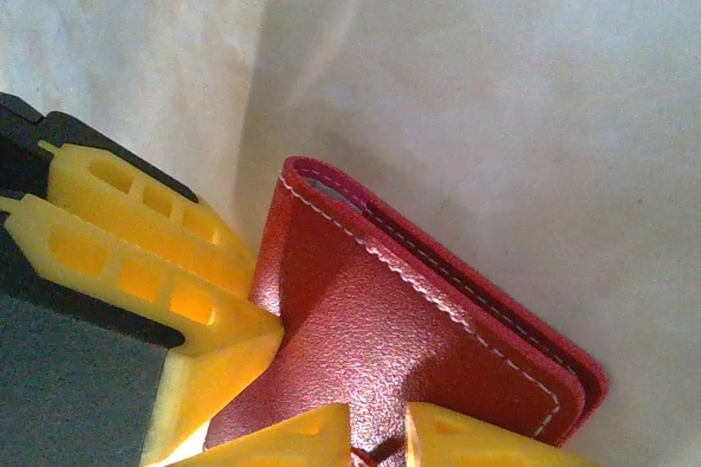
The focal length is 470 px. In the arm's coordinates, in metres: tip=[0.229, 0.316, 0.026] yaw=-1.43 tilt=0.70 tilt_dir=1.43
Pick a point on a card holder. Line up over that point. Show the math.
Card holder: pixel (401, 317)
Where the gripper would land: (394, 415)
Offset right in the picture ≈ 0.001 m
Offset up in the picture ≈ 0.023 m
Picture right, in the arm's axes = (cos(yaw), sin(yaw)) = (cos(-1.43), sin(-1.43)) = (0.140, -0.990)
Picture up, in the arm's axes = (-sin(yaw), cos(yaw)) = (0.990, 0.140)
Move = offset right · picture right + offset up · picture up = 0.001 · (0.140, -0.990) + 0.023 · (0.990, 0.140) = (0.023, 0.002) m
Target = tip + move = (0.229, 0.316) + (0.023, 0.002) = (0.252, 0.318) m
Length of the move = √(0.023² + 0.002²) = 0.023 m
Lined up already (within 0.02 m)? 0.023 ≥ 0.02, so no
